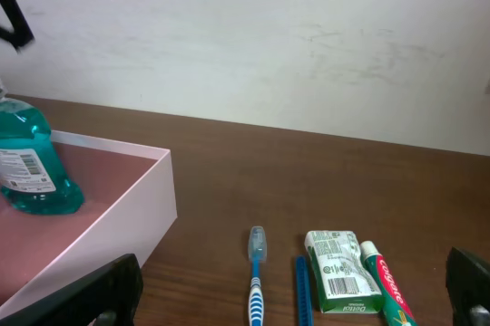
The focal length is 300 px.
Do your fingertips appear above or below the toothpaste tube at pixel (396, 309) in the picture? Above
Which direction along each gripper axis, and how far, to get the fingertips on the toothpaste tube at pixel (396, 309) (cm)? Right 9.9 centimetres, down 15.1 centimetres and forward 10.7 centimetres
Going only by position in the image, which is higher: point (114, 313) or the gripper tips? The gripper tips
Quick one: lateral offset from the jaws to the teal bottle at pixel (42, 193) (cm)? Left 26.2 centimetres
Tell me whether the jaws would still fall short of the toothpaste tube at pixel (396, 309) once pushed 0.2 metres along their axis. No
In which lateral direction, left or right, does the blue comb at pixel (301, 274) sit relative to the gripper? Right
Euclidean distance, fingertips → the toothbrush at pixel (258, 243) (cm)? 21.7 centimetres
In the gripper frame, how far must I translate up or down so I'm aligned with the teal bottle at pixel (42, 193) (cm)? Down 9.1 centimetres
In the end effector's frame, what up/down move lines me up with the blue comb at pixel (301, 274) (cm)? Down 15.1 centimetres
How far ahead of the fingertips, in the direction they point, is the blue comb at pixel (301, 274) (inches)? 5.7 inches
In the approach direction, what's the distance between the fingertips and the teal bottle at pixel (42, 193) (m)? 0.200 metres
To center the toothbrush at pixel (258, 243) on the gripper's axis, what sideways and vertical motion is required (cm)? Left 2.6 centimetres and down 13.2 centimetres
